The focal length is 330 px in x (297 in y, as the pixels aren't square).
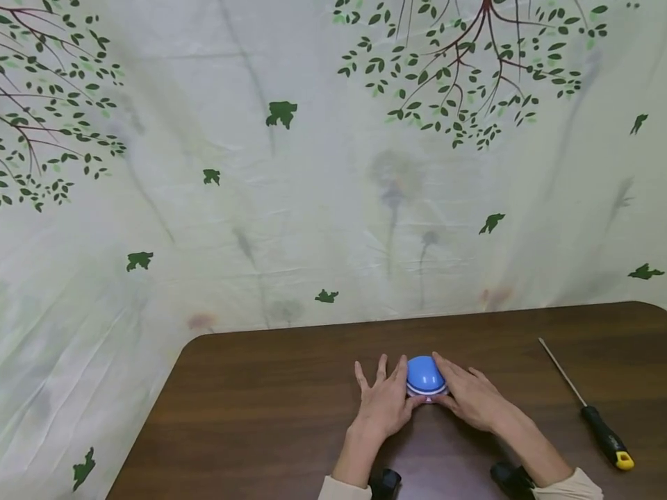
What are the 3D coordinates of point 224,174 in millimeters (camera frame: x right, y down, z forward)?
(-162, -126, 507)

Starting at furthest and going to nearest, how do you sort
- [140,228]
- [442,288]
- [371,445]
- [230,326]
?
[230,326] > [442,288] > [140,228] > [371,445]

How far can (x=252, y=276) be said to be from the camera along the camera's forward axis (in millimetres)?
641

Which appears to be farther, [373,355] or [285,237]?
[373,355]

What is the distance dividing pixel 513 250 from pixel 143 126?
627 mm

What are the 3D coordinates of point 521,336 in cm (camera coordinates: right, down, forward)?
(36.5, 18.7, 63.2)

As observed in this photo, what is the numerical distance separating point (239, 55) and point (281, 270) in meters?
0.381

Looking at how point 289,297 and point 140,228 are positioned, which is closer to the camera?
point 140,228

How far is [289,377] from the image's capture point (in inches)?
25.71

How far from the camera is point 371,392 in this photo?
0.528 metres

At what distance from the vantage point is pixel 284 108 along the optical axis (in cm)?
44.4

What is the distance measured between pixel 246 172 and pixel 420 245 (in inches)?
12.57

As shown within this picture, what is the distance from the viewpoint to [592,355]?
0.566 meters

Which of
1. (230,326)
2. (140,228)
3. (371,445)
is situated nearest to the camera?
(371,445)

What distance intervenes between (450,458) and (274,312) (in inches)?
16.94

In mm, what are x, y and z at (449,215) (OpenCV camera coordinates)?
(189, -62, 534)

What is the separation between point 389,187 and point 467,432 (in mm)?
438

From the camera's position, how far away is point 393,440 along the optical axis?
0.521 meters

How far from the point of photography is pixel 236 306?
707 millimetres

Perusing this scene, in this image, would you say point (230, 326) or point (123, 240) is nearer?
point (123, 240)

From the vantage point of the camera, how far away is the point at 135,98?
44.6cm

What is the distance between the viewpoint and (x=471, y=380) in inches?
19.29

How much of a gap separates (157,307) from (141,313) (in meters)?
0.041
